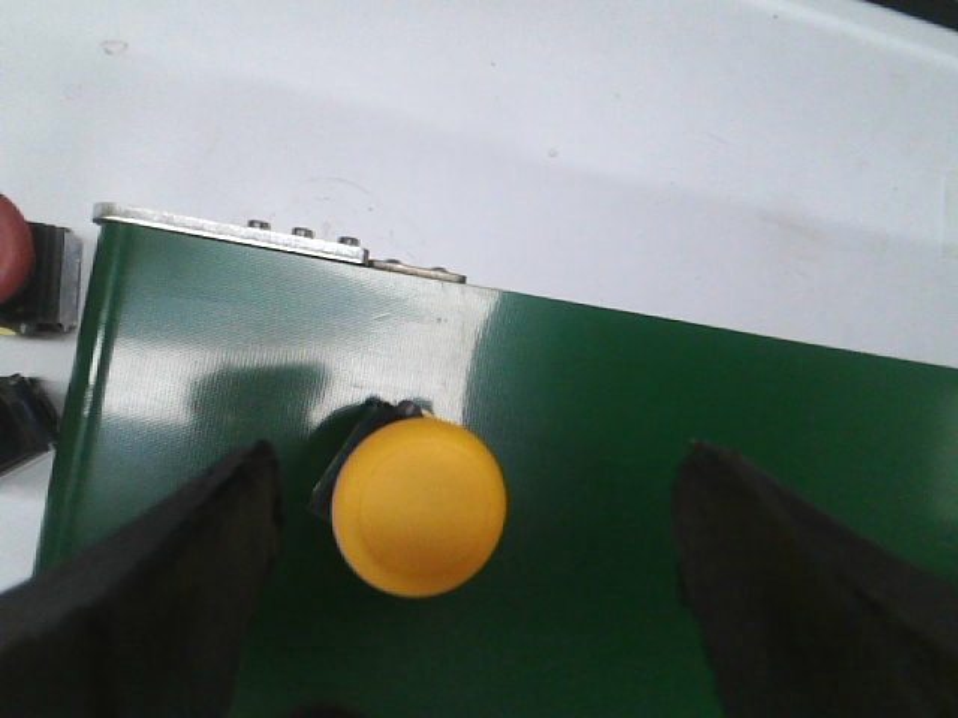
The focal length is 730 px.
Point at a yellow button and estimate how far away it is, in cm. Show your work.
Location: (421, 489)
Endpoints: (418, 418), (418, 596)
Span in the image = 596 − 418 = 178 px
Physical span ≈ 3.9 cm
Depth = focal length × physical span ÷ span in the image = 730 × 3.9 ÷ 178 = 16.0 cm
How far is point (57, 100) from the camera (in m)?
0.27
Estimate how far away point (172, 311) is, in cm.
21.5
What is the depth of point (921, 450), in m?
0.28
